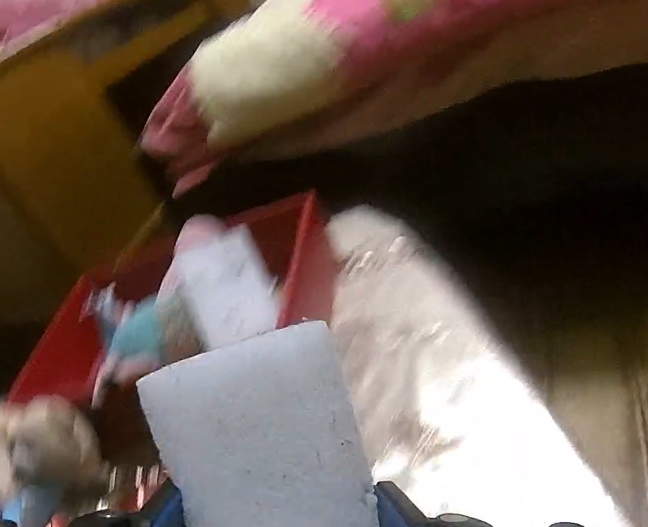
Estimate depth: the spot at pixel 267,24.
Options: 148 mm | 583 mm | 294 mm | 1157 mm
583 mm
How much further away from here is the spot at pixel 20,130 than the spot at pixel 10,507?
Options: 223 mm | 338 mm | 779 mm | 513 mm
513 mm
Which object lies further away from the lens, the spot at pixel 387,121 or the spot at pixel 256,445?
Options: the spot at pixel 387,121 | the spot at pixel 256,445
the spot at pixel 387,121
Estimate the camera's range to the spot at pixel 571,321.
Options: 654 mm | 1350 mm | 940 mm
654 mm
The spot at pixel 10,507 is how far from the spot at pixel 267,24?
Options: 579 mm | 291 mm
579 mm
